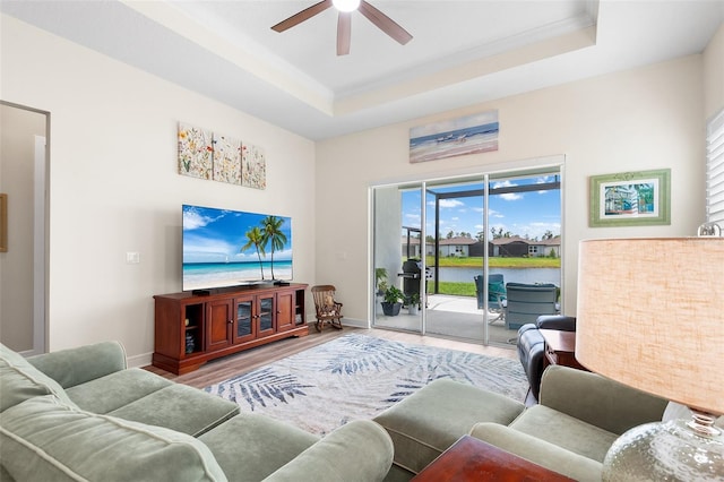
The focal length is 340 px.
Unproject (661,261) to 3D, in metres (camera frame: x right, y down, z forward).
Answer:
(0.54, 0.04, 0.61)

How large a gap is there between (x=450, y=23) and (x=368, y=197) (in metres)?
2.52

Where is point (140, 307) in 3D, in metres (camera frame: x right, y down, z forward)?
(-2.26, 0.68, 3.46)

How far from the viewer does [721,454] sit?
618 mm

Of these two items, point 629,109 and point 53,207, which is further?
point 629,109

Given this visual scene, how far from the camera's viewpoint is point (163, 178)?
366 centimetres

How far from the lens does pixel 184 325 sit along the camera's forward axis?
3273 millimetres

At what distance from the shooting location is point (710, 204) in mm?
2973

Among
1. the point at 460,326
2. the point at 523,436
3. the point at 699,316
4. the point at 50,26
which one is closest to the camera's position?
the point at 699,316

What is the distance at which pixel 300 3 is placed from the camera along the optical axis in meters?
2.95

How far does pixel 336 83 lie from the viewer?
169 inches

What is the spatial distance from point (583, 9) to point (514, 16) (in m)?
0.56

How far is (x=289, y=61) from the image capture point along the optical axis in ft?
12.5

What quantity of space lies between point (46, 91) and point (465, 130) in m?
4.26

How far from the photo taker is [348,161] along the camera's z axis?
5.35m

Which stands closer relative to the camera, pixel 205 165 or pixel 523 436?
pixel 523 436

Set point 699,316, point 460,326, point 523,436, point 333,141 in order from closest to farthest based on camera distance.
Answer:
point 699,316 → point 523,436 → point 460,326 → point 333,141

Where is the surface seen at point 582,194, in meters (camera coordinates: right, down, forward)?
(2.38, -0.51, 3.66)

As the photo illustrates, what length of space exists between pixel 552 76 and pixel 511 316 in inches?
108

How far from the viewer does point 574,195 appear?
3699 millimetres

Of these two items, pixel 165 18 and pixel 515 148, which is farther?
pixel 515 148

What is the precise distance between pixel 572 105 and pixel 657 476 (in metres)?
4.05

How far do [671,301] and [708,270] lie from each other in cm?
7
